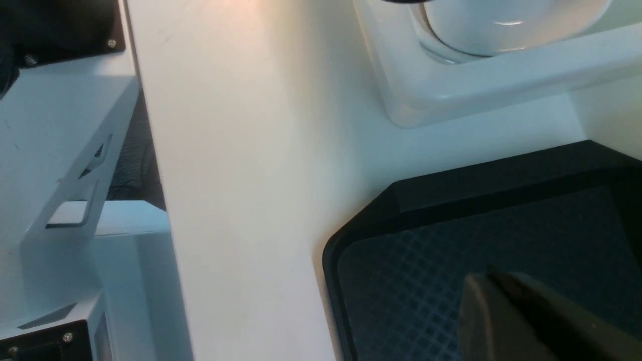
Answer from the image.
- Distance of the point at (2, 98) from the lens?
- 40.6 centimetres.
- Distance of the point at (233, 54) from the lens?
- 41.6 centimetres.
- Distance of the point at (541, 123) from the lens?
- 41.6 centimetres.
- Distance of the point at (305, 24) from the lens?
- 42.7 centimetres.
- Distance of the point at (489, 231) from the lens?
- 38.5 centimetres.
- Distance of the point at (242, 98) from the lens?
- 40.7 centimetres.
